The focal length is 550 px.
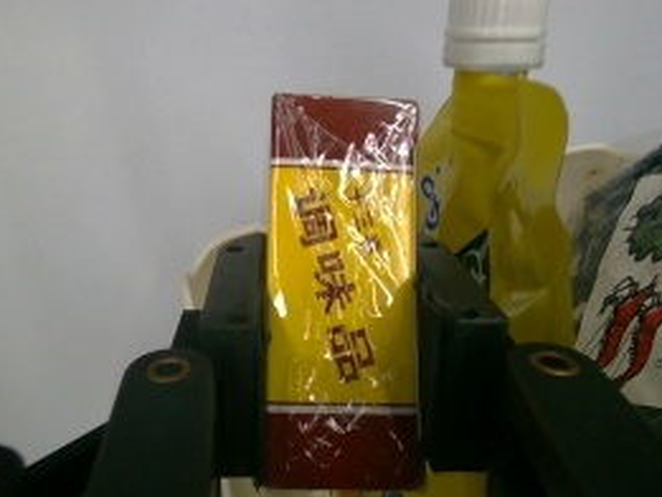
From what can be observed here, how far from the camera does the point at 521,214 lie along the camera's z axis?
0.366 ft

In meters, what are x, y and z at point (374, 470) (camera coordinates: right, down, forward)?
(0.006, 0.034, 0.085)

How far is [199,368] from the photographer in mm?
69

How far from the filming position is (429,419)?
0.081 meters

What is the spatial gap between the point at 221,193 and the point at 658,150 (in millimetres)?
204

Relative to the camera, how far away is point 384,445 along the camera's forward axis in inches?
3.37

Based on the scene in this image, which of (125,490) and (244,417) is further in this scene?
(244,417)

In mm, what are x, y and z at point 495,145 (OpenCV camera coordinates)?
(33, -21, 116)

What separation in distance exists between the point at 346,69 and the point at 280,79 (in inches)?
1.57

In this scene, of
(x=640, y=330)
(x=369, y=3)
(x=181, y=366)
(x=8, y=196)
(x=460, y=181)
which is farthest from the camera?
(x=369, y=3)

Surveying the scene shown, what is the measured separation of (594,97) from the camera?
1.151ft

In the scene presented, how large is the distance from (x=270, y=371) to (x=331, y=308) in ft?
0.045

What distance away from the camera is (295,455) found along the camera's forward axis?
0.275 feet

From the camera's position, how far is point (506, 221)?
11.5 cm

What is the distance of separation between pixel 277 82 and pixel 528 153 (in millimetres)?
230

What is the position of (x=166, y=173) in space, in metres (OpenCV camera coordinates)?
(-0.090, -0.041, 0.292)

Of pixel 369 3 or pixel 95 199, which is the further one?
pixel 369 3

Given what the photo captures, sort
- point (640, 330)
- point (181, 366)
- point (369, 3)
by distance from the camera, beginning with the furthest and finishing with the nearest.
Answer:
point (369, 3), point (640, 330), point (181, 366)

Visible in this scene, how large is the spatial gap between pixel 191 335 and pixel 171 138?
237 millimetres

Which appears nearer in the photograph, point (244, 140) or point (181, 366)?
point (181, 366)

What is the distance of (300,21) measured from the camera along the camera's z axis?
1.064 ft

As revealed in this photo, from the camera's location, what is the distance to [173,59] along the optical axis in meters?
0.305

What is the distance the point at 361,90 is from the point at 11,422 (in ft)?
0.841
